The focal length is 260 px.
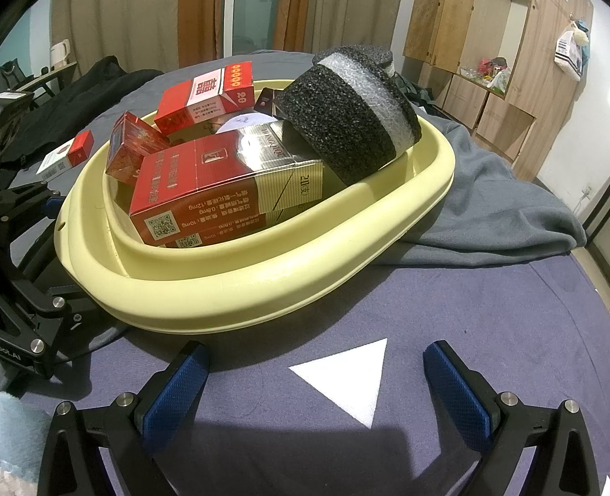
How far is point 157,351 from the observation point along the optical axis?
120 mm

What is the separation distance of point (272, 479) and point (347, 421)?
0.045 metres

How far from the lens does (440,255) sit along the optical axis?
6.53 inches

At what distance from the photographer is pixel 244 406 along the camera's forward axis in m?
0.106

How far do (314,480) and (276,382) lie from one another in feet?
0.169

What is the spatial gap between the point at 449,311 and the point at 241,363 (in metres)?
0.128

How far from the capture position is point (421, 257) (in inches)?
6.45

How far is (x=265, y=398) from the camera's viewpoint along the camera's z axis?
10.9cm

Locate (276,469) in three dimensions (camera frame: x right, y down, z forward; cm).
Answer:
(-1.3, 9.5, 8.6)

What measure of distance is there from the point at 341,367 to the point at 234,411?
0.186 ft

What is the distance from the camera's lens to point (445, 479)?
8.0cm

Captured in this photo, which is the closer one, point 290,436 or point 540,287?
point 290,436

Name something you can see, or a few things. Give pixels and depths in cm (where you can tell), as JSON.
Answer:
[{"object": "white paper triangle", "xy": [348, 373], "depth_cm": 12.0}, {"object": "pale yellow basin", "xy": [246, 288]}, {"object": "black foam disc", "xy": [352, 114]}, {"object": "loose red-and-white cigarette box", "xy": [66, 156]}, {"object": "grey cloth", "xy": [484, 199]}]

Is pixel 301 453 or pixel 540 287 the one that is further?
pixel 540 287

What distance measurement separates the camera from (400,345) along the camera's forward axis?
0.433 ft

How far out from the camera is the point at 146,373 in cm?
11.1

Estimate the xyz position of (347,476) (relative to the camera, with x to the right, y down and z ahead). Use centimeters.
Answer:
(1.8, 10.1, 8.5)
